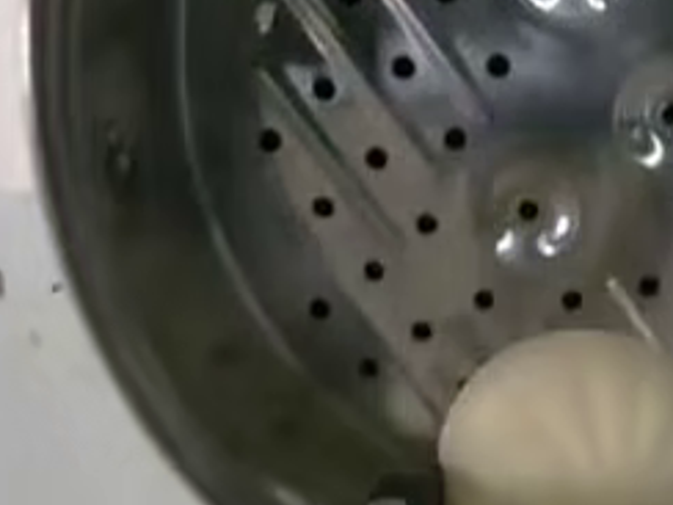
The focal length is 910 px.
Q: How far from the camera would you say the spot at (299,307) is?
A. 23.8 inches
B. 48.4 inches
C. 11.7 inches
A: C
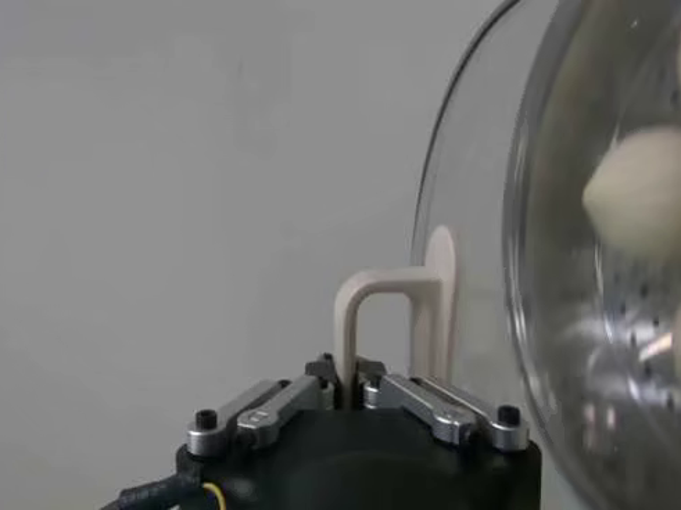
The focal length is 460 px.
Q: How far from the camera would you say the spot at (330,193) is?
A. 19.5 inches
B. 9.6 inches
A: A
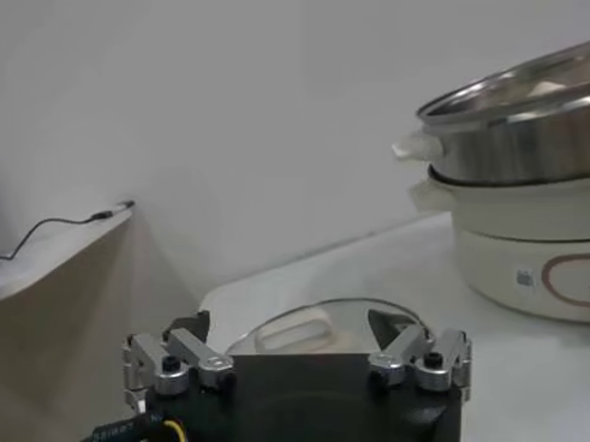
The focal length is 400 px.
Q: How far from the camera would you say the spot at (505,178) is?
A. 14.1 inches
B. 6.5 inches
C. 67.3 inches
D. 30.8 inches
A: A
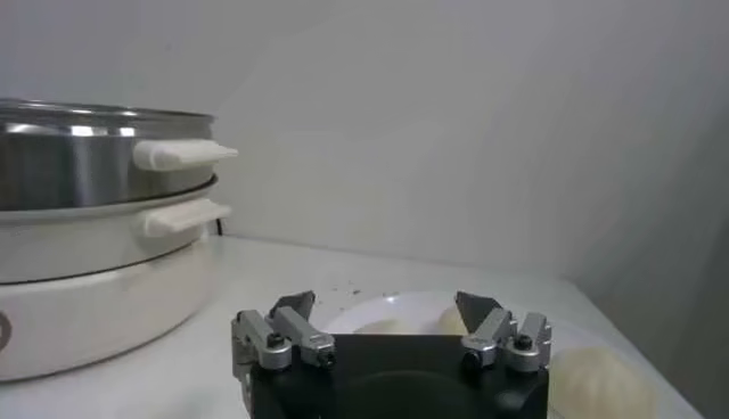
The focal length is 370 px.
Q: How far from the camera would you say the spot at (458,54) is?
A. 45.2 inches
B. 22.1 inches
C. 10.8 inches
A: B
